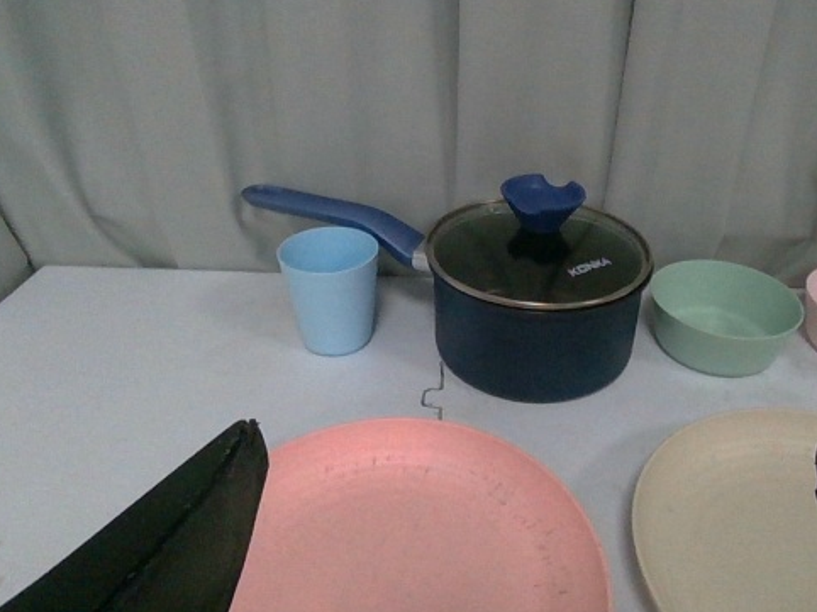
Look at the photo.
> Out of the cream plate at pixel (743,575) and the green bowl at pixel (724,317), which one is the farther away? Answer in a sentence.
Comparing the cream plate at pixel (743,575) with the green bowl at pixel (724,317), the object at greater depth is the green bowl.
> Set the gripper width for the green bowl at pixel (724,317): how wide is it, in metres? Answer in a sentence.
A gripper closing on the green bowl at pixel (724,317) needs an opening of about 0.118 m.
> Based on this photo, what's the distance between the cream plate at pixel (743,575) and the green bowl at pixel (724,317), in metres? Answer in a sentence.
The real-world distance between the cream plate at pixel (743,575) and the green bowl at pixel (724,317) is approximately 0.276 m.
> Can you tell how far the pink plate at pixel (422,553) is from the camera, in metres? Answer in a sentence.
The depth at the pink plate at pixel (422,553) is 0.386 m.
